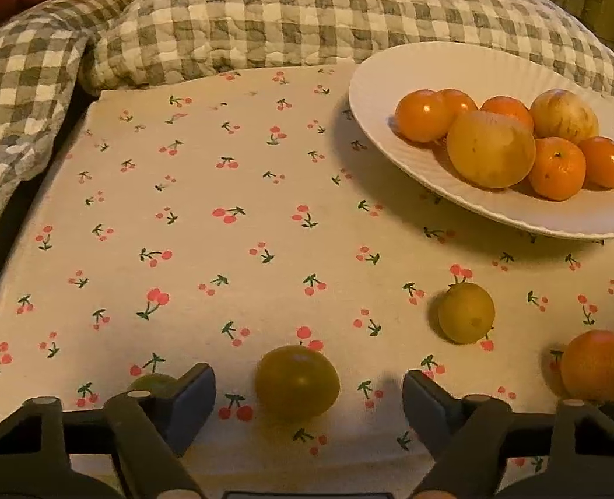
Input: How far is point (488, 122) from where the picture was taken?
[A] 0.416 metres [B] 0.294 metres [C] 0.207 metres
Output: C
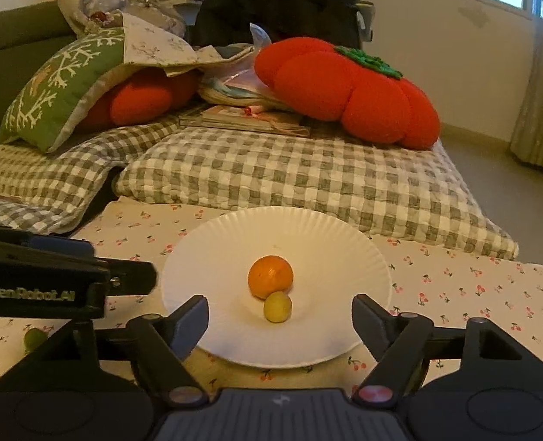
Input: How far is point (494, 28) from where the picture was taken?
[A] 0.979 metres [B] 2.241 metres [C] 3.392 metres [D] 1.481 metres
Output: D
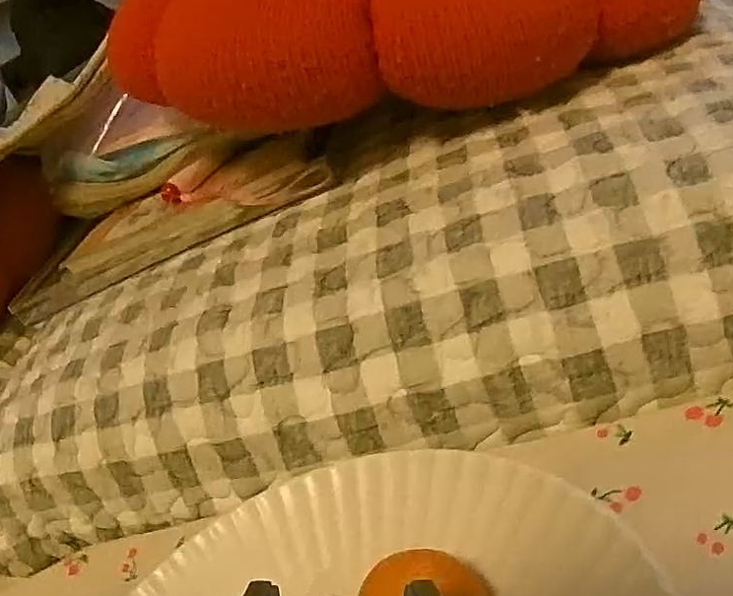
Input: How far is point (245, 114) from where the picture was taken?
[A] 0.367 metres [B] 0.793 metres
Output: A
